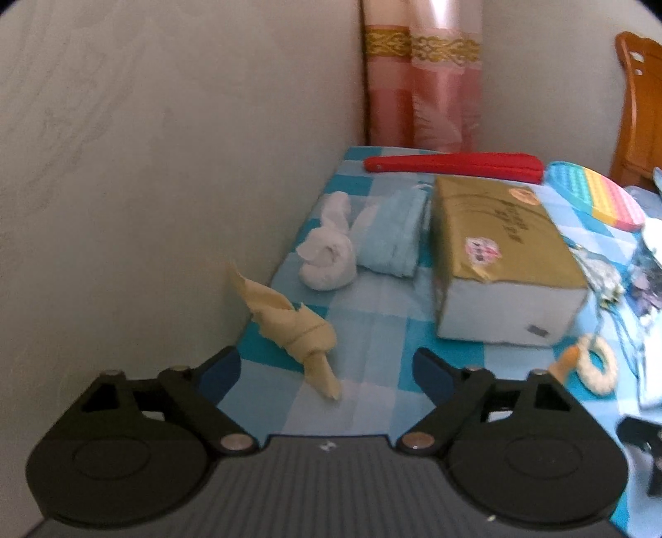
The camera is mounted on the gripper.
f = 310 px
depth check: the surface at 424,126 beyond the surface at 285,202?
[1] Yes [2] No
1
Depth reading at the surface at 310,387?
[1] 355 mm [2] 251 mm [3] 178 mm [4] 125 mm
3
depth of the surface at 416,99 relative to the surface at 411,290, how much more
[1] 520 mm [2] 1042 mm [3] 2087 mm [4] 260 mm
4
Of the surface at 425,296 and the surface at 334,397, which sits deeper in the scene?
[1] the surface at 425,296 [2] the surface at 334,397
1
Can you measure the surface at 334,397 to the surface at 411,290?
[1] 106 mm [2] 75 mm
1
